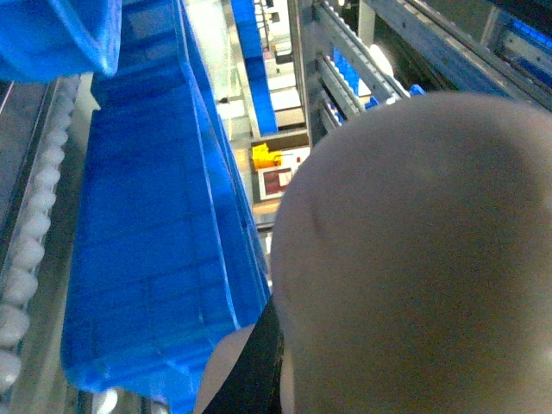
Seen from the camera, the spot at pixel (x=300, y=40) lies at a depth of 45.6 inches.
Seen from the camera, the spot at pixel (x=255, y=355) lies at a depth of 3.0 inches.
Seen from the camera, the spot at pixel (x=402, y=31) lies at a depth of 22.4 inches.
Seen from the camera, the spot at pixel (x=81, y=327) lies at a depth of 13.0 inches.
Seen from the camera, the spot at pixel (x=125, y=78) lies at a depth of 23.6 inches.
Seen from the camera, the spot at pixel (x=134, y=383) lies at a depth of 14.0 inches.
